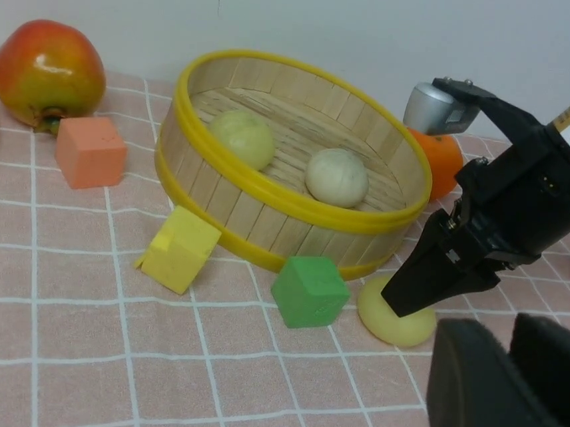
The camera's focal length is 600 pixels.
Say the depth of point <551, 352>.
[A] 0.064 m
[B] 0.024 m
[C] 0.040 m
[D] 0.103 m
D
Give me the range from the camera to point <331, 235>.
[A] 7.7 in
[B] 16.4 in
B
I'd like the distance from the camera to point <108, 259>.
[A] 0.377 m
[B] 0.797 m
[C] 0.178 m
A
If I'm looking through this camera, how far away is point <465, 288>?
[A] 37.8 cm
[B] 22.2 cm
A
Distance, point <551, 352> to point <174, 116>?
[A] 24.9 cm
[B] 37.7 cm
B
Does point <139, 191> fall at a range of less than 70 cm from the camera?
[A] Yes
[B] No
A
